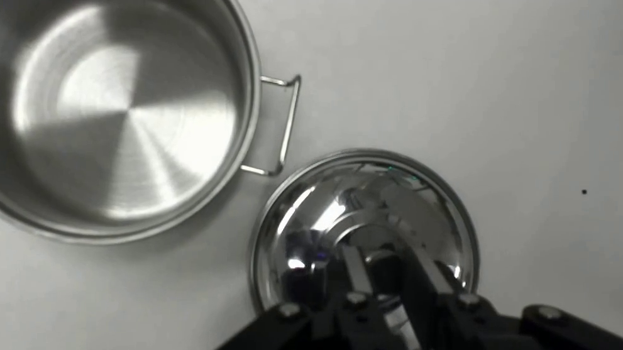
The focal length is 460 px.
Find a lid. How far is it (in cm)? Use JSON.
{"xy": [365, 200], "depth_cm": 18.3}
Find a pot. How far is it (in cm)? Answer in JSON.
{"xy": [92, 98], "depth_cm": 17.7}
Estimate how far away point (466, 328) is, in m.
0.118
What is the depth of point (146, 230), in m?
0.154
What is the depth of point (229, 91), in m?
0.180
